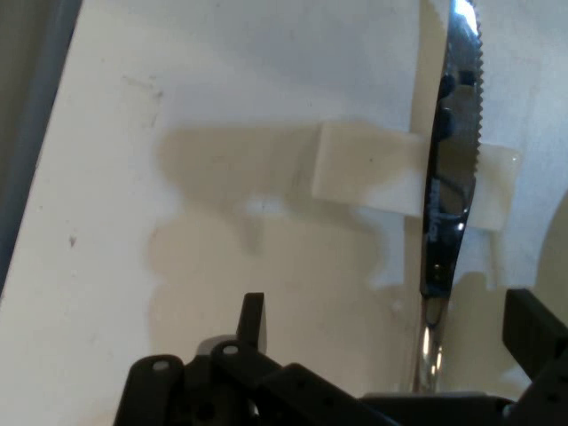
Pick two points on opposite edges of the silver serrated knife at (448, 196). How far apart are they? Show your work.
Real size ≈ 1.7 cm
Endpoints: (425, 193), (472, 199)
Size in the image = sqrt((472 - 425)^2 + (199 - 193)^2) = 47 px
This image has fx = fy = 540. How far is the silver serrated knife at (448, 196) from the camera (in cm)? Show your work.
Distance = focal length * real size / size in the image = 540 * 1.7 / 47 = 19.5 cm
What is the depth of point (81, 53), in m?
0.241
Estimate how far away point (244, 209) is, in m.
0.236
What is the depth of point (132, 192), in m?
0.243
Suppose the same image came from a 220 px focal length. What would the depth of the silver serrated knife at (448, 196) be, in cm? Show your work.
Distance = focal length * real size / size in the image = 220 * 1.7 / 47 = 8.0 cm
